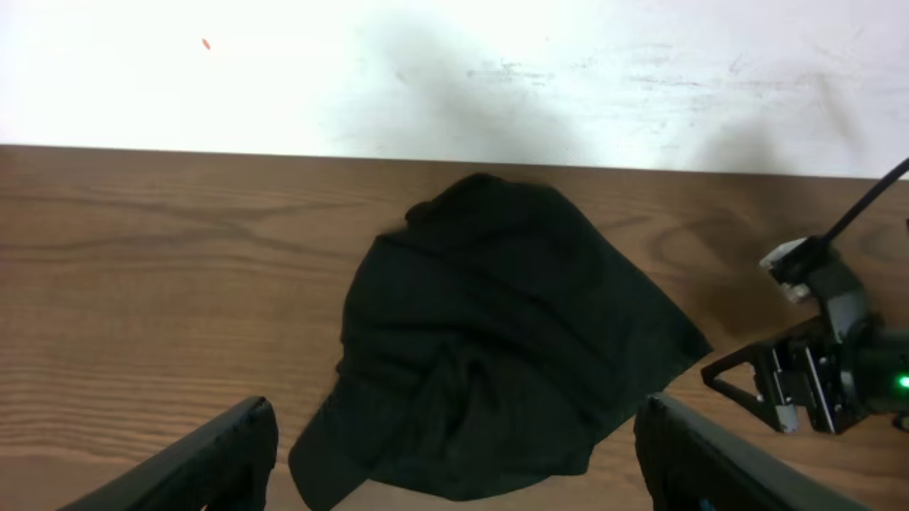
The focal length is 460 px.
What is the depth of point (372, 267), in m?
0.48
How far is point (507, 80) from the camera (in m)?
0.45
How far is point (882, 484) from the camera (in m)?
0.42
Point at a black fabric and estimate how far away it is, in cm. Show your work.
Location: (516, 335)
Edge pixels: (359, 268), (557, 473)
Size in pixels = sqrt((557 - 359)^2 + (473 - 268)^2) = 285 px
Actual size ≈ 27.5 cm
Depth = focal length * actual size / size in pixels = 460 * 27.5 / 285 = 44.4 cm
